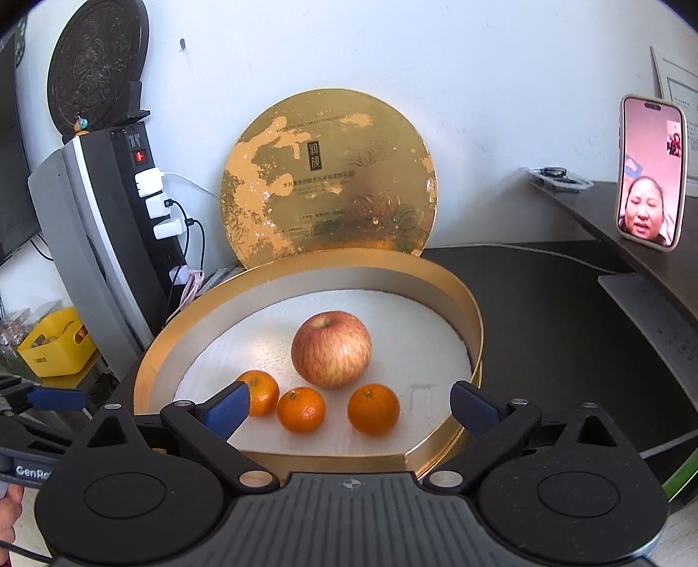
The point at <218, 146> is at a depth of 54 cm.
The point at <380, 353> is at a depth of 36 cm.
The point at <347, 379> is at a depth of 30 cm.
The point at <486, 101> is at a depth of 44 cm.
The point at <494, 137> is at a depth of 47 cm.
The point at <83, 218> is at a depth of 43 cm.
